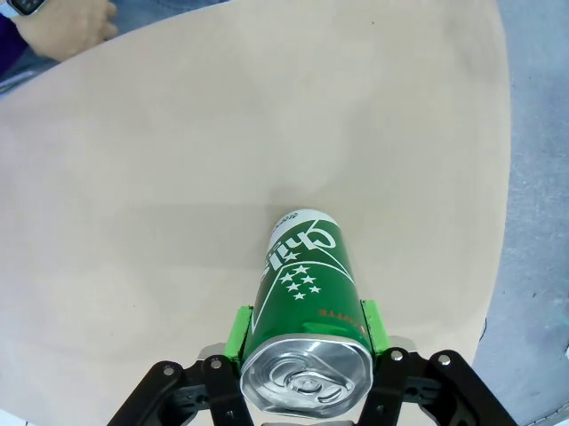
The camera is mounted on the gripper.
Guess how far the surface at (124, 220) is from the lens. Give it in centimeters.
21.8 centimeters
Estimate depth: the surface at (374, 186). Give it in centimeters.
21.1 centimeters
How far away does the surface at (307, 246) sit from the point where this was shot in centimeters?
14.5 centimeters
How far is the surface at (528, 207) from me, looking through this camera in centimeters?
92.1 centimeters
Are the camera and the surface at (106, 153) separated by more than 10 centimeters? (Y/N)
Y
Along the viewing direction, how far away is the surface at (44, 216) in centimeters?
21.9 centimeters
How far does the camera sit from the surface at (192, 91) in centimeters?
19.1 centimeters
